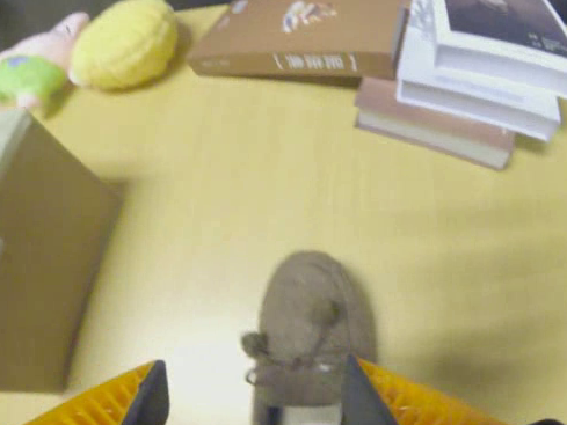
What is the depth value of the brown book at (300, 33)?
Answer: approx. 405 millimeters
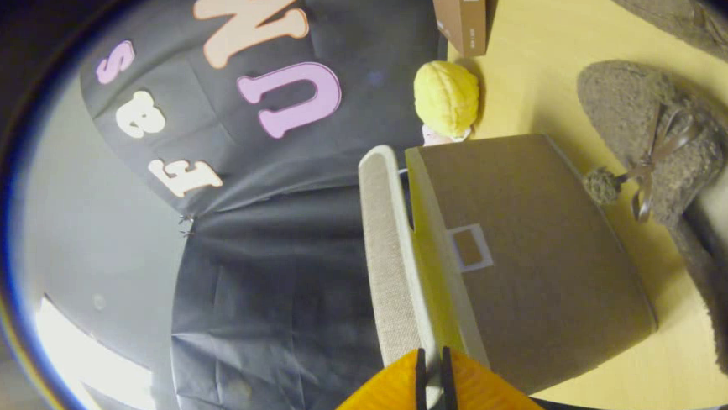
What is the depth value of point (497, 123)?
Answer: approx. 412 millimeters
